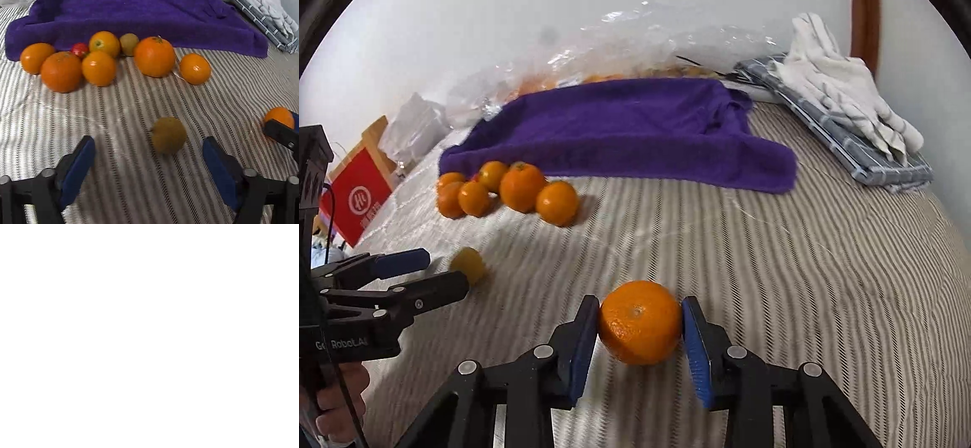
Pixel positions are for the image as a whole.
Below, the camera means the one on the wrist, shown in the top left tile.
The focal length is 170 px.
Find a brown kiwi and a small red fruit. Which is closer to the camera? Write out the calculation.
Brown kiwi: pixel (168, 135), depth ~ 11.9 cm
Small red fruit: pixel (80, 48), depth ~ 15.9 cm
Depths: 11.9 < 15.9
Closer: brown kiwi
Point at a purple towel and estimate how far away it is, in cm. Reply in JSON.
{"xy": [135, 10], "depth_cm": 25.3}
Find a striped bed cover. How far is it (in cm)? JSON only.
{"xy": [14, 123], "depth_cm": 11.8}
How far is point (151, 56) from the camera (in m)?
0.16
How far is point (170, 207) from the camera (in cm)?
10.4
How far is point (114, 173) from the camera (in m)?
0.11
